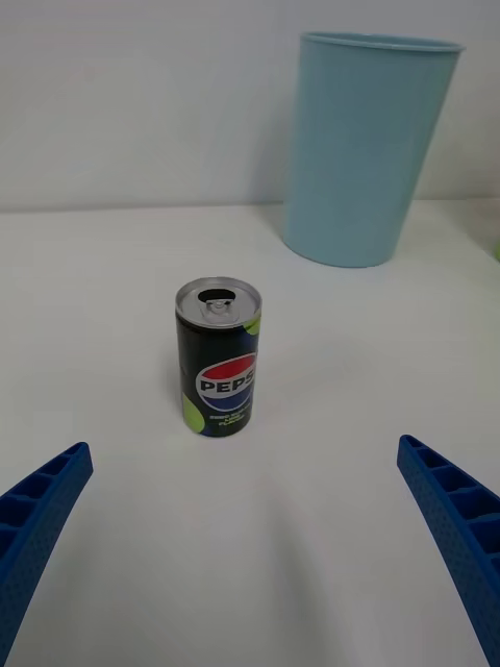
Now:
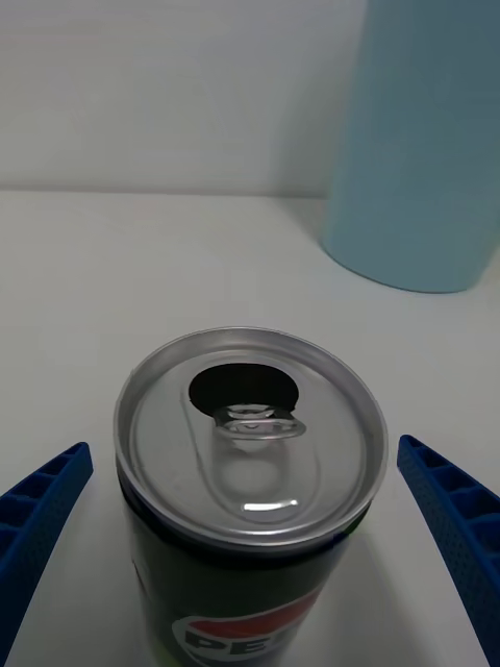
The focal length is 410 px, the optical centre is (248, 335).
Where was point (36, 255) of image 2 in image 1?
[91, 260]
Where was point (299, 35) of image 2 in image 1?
[258, 93]
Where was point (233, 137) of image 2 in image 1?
[217, 165]
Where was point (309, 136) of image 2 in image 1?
[273, 159]
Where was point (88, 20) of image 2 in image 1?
[112, 96]
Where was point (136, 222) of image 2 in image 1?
[153, 232]
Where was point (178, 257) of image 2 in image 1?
[185, 255]
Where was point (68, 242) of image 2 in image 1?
[109, 249]
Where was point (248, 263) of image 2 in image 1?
[232, 255]
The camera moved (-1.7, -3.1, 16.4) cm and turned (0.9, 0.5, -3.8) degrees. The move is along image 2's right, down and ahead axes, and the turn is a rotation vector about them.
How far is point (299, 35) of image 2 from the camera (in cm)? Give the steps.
Same point in image 1: (258, 93)
Lens distortion: small
Corrected for the turn = (258, 93) rotated by (-0.9, -0.5, 3.8) degrees = (270, 103)
Disparity in y = 103 - 35 = 68 px
Pixels from centre = 103 - 335 = -232 px
Depth = (focal length * move down - pixels from centre * move ahead) / disparity = (410 * (-3.1) - (-232) * 16.4) / 68 = (-1271 - (-3804.8)) / 68 = 2533.8 / 68 = 37.3 cm
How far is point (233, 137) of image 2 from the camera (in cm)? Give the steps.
Same point in image 1: (217, 165)
Lens distortion: small
Corrected for the turn = (217, 165) rotated by (-0.9, -0.5, 3.8) degrees = (225, 171)
Disparity in y = 171 - 137 = 34 px
Pixels from centre = 171 - 335 = -164 px
Depth = (focal length * move down - pixels from centre * move ahead) / disparity = (410 * (-3.1) - (-164) * 16.4) / 34 = (-1271 - (-2689.6)) / 34 = 1418.6 / 34 = 41.7 cm
